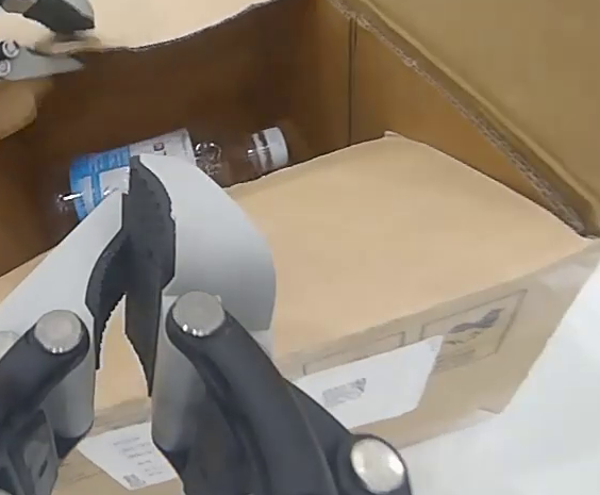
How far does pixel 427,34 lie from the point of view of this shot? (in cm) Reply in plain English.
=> It's 23.3 cm away.
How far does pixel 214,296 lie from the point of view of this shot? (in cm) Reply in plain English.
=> It's 9.2 cm away.
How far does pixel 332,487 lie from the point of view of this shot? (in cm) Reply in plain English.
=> It's 7.2 cm away.
